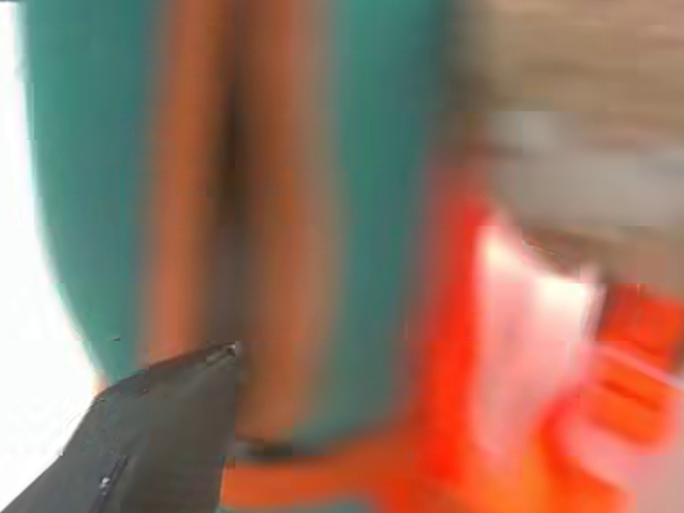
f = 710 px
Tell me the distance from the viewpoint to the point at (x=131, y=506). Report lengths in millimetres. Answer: ~65 mm
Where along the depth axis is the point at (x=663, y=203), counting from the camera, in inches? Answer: ~3.7 in
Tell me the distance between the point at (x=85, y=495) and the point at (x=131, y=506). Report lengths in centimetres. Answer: ~0.4 cm
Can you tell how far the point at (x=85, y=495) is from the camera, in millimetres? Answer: ~63 mm
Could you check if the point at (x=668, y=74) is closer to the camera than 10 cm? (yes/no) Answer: yes
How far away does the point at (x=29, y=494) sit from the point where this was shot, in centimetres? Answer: ~6.5 cm
